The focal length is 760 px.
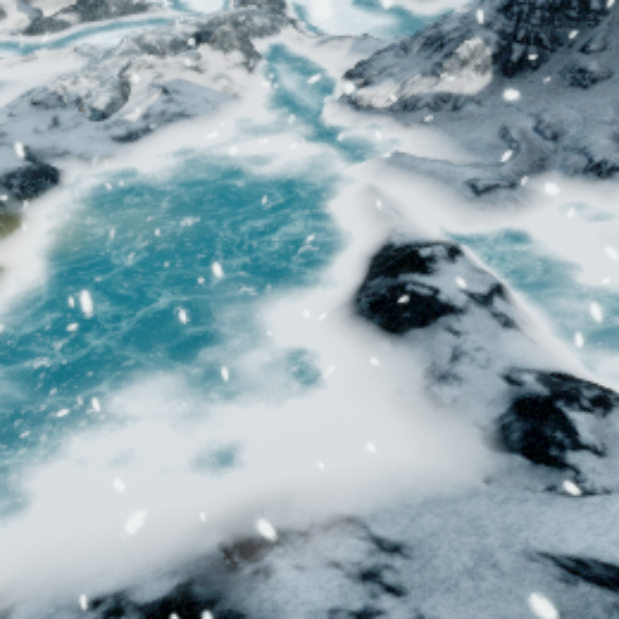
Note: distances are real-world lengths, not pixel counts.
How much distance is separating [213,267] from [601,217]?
3.60 m

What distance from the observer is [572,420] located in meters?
5.02

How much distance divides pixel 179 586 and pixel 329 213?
4990 mm

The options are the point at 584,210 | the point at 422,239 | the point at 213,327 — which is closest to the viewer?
the point at 213,327

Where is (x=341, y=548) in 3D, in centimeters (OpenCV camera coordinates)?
(15, 130, 415)

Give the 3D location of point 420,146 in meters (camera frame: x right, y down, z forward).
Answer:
(1.15, -1.80, 9.22)

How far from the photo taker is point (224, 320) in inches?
265

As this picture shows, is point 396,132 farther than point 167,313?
Yes

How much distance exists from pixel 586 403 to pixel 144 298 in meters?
3.88

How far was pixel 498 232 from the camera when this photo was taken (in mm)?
7630

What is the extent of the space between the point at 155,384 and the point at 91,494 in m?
1.25

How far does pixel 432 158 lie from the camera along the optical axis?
8.93m

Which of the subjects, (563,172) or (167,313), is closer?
(167,313)

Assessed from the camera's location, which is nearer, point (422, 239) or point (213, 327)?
point (213, 327)

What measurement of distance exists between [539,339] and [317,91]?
6.70 m

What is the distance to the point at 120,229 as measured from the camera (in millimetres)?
8349

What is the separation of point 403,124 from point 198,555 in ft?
22.0

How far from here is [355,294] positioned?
652 cm

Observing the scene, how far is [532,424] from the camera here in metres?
5.07

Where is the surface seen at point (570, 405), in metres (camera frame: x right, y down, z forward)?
(1.55, 0.62, 5.12)

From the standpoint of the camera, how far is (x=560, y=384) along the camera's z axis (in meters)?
5.40

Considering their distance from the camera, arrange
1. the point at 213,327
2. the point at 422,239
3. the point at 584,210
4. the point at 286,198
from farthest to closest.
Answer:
the point at 286,198 > the point at 584,210 > the point at 422,239 > the point at 213,327

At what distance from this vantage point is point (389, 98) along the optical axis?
1013 centimetres
